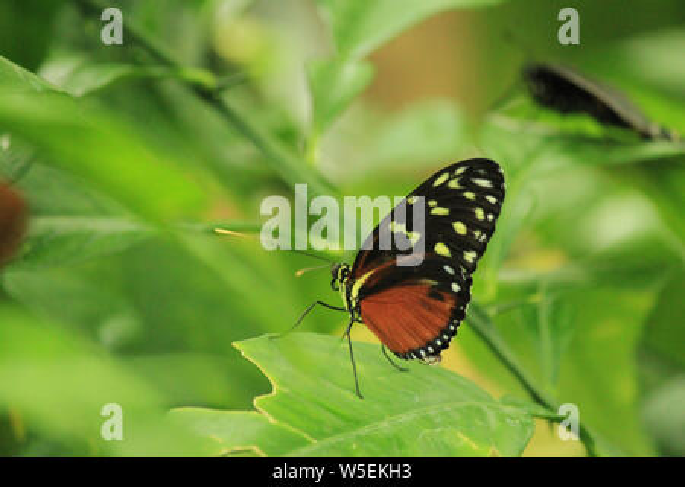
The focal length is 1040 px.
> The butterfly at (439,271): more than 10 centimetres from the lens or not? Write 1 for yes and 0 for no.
1
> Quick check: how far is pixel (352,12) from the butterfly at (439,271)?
7.5 centimetres.
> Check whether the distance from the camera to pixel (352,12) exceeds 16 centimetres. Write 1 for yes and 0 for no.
1
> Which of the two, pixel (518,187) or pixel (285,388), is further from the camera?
Pixel (518,187).
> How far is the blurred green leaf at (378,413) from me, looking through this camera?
19.4 centimetres.
